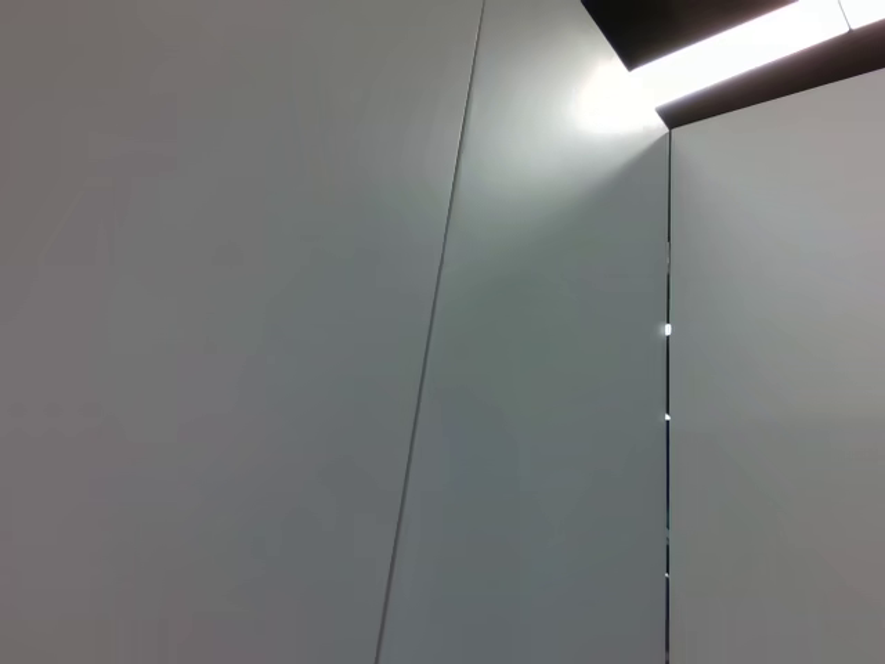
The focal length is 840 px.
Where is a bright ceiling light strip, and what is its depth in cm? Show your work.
Location: (804, 24)
Endpoints: (731, 30), (747, 70)
Size in the image = √((747 - 731)² + (70 - 30)²) = 43 px
Real size ≈ 10.8 cm
Depth = focal length · real size / size in the image = 840 · 10.8 / 43 = 211.0 cm
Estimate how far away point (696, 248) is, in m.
0.990
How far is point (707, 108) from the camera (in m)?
2.297
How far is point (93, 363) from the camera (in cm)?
35.8
